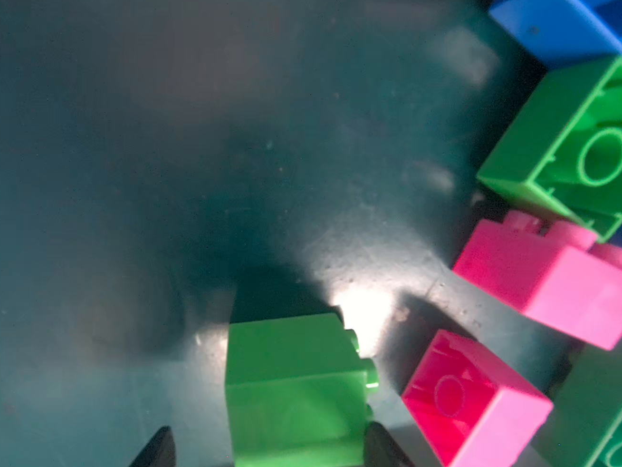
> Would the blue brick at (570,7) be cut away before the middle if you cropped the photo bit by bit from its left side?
no
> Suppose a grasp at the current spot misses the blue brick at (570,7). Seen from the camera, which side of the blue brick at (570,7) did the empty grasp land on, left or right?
left
